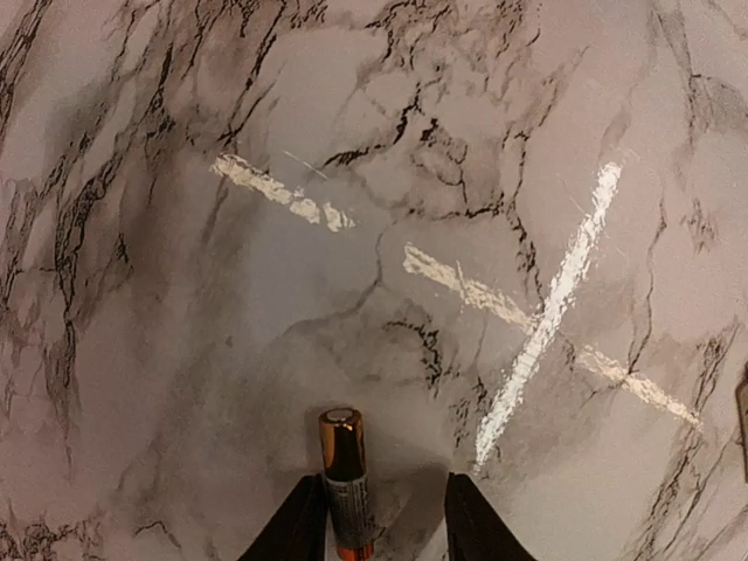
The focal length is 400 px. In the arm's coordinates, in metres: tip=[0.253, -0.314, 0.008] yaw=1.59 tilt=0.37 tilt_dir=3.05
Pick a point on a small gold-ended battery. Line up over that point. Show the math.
Small gold-ended battery: at (341, 426)
Going straight down, the gripper lands at: (385, 488)
Offset right in the image ≈ -0.011 m
Offset up in the image ≈ 0.021 m
Image right, in the arm's axes = (cos(yaw), sin(yaw)) = (cos(1.59), sin(1.59)) = (-0.019, 1.000)
Image up, in the arm's axes = (-sin(yaw), cos(yaw)) = (-1.000, -0.019)
Move = offset right × image right + offset up × image up = -0.011 × (-0.019, 1.000) + 0.021 × (-1.000, -0.019) = (-0.021, -0.011) m
New position = tip + move = (0.253, -0.314) + (-0.021, -0.011) = (0.232, -0.325) m
Distance to move = √((-0.021)² + (-0.011)²) = 0.024 m
Lined up before the move (within 0.02 m)? 0.024 ≥ 0.02, so no
